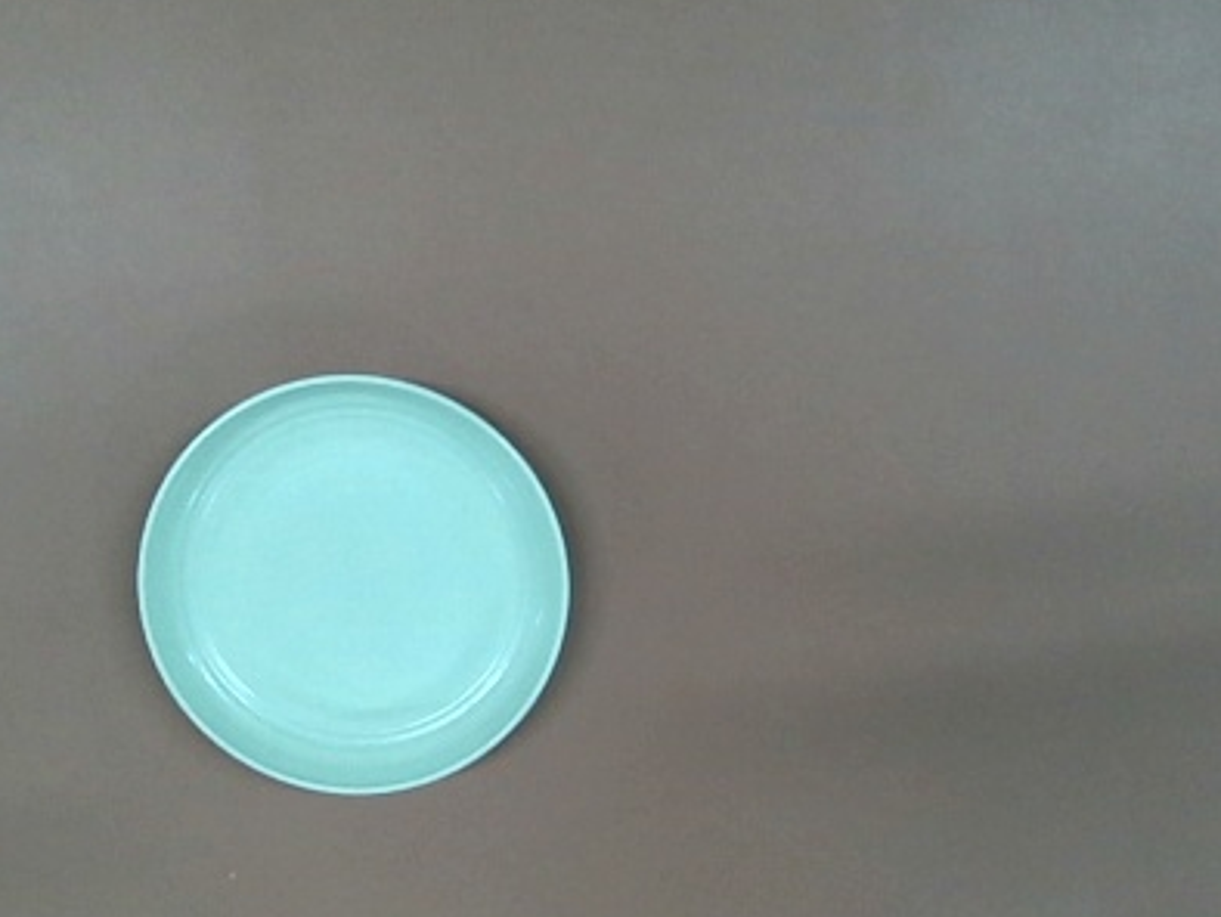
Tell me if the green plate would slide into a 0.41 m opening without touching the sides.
yes

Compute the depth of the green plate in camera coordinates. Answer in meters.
0.58 m

